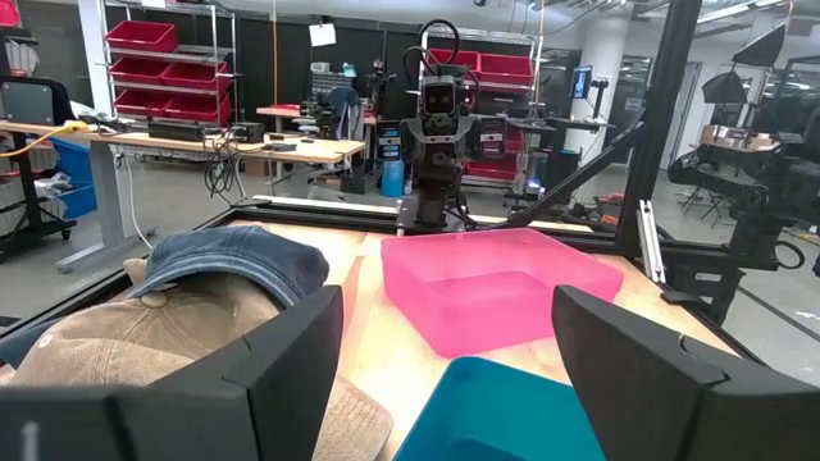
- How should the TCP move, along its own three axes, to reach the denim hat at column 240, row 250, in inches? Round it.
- left: 6 inches, down: 3 inches, forward: 9 inches
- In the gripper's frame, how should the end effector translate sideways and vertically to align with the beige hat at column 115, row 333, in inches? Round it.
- left: 8 inches, down: 4 inches
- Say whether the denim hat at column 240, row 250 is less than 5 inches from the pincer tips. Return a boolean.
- false
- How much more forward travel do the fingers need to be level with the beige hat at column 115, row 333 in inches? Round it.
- ~5 inches
